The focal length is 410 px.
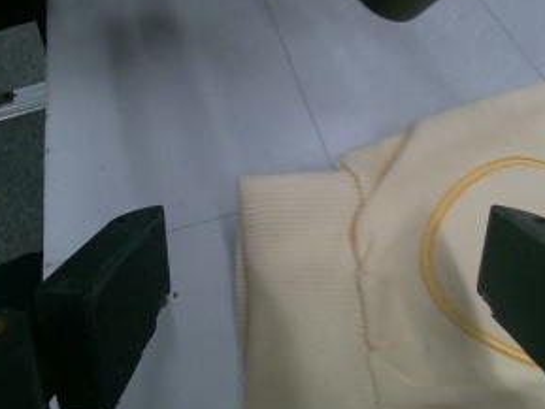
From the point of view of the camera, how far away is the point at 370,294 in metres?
0.112

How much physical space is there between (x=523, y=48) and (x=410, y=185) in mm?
100

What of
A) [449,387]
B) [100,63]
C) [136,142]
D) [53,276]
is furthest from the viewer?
[100,63]

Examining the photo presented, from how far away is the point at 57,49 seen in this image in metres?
0.195

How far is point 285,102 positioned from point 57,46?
0.116 m

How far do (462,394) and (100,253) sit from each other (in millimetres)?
90

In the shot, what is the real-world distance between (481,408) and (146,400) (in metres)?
0.092

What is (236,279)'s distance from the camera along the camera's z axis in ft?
0.441

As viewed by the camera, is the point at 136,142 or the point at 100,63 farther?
the point at 100,63

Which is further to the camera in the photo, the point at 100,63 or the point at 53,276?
the point at 100,63

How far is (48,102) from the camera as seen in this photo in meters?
0.181

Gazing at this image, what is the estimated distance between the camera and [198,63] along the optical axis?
182mm

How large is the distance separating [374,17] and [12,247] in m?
0.960

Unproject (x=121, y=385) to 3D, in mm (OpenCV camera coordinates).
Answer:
(-28, 33, 76)

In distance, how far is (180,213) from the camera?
5.86 inches

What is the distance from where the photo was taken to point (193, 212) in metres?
0.149

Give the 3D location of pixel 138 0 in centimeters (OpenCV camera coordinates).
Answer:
(-6.7, -10.2, 20.6)

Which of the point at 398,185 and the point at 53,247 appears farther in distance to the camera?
the point at 53,247

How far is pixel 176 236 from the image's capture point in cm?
14.5

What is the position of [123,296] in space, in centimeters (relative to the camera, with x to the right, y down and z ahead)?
(-2.7, 1.7, 7.7)

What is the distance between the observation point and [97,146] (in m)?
0.167

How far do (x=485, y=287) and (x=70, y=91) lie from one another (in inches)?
7.03

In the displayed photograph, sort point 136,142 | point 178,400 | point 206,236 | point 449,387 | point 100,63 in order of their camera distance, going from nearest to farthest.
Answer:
point 449,387 → point 178,400 → point 206,236 → point 136,142 → point 100,63
